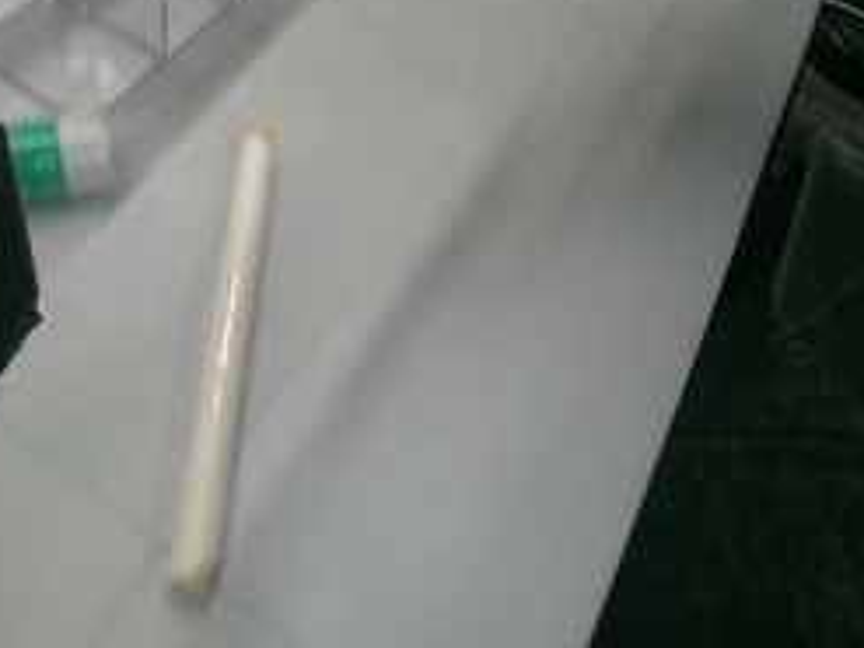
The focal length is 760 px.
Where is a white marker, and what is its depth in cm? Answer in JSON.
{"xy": [215, 418], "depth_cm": 20.6}
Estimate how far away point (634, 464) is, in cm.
23.2
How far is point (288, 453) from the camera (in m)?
0.214
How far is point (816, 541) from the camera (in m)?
0.212
